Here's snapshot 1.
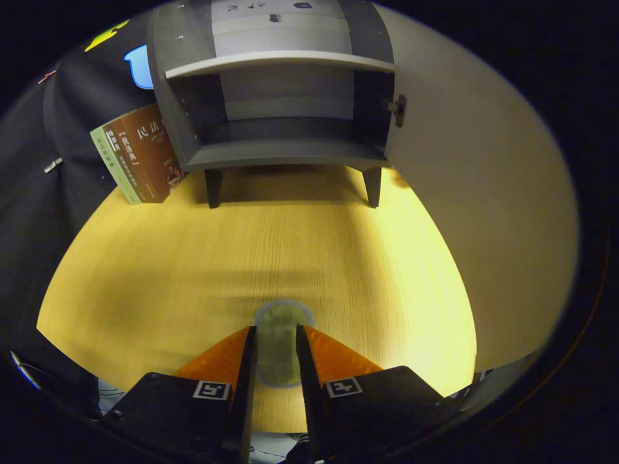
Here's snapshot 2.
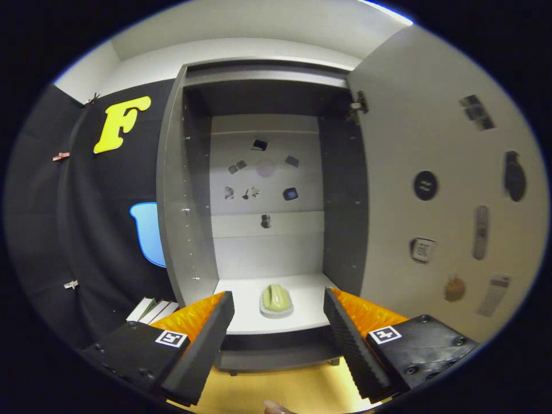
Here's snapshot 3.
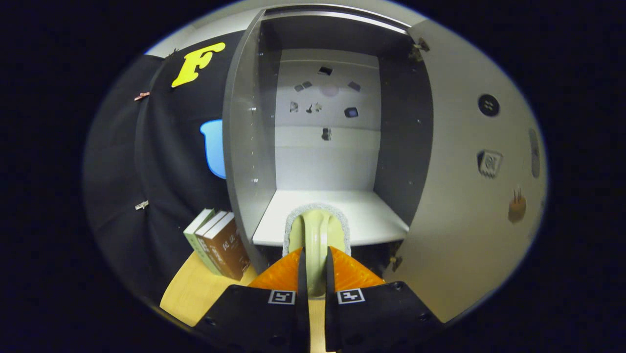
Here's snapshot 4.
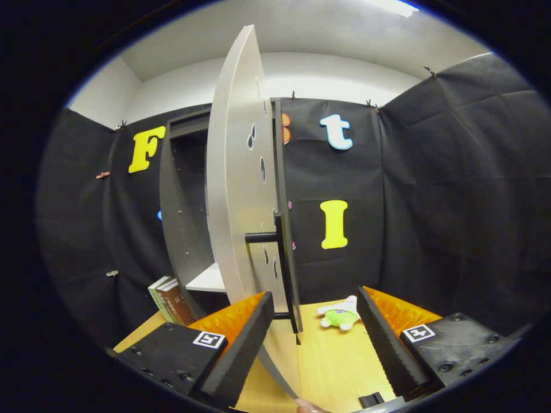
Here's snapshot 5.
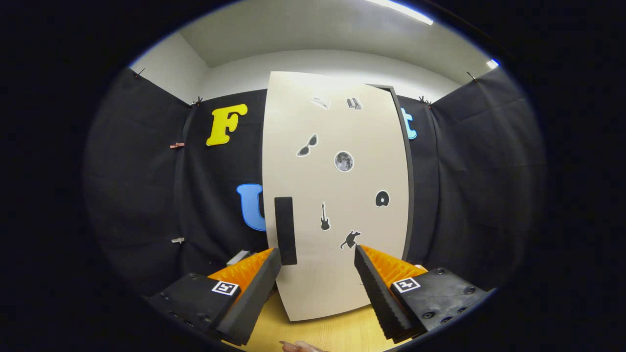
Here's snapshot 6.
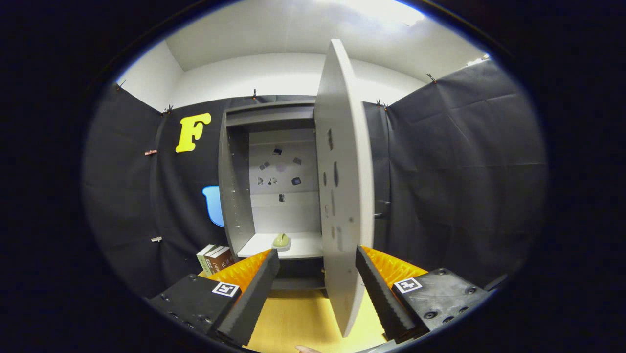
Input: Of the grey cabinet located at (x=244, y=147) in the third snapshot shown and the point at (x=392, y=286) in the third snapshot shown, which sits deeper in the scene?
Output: the grey cabinet located at (x=244, y=147) in the third snapshot shown
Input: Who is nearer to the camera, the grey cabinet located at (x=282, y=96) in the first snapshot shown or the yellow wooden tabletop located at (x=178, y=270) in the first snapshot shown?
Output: the yellow wooden tabletop
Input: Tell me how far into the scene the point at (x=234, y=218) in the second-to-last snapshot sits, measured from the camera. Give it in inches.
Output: about 30.7 in
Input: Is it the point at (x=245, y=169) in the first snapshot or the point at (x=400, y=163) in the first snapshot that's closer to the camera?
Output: the point at (x=400, y=163) in the first snapshot
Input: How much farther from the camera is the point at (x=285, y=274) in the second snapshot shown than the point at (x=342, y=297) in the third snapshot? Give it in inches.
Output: 20.3 in
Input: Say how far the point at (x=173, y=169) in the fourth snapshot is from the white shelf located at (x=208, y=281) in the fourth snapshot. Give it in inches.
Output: about 17.3 in
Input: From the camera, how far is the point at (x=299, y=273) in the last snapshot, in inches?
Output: about 24.7 in
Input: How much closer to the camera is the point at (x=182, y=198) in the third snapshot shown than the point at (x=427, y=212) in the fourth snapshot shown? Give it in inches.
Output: 4.3 in
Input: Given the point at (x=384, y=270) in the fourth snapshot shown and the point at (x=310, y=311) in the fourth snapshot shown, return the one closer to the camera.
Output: the point at (x=310, y=311) in the fourth snapshot shown
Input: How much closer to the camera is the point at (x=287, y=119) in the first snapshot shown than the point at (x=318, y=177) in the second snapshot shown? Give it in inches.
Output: 4.1 in
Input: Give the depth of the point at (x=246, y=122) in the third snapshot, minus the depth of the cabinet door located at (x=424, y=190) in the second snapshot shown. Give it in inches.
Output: 2.6 in
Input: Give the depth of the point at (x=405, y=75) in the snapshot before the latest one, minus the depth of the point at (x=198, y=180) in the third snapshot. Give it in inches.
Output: 13.2 in
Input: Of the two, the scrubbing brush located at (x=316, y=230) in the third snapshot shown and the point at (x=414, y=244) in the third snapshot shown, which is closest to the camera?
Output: the scrubbing brush located at (x=316, y=230) in the third snapshot shown
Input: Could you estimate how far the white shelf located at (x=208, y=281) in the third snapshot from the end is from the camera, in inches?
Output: about 22.4 in
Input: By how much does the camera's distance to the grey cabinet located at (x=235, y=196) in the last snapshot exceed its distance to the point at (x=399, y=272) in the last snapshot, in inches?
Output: about 19.3 in
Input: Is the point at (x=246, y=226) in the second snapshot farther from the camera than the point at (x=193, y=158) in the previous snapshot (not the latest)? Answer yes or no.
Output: no
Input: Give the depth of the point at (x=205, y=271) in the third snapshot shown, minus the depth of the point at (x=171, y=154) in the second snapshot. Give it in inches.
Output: 5.9 in
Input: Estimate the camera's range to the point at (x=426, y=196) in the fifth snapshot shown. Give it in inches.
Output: about 34.3 in
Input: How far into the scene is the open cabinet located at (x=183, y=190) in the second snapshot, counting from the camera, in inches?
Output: about 12.7 in
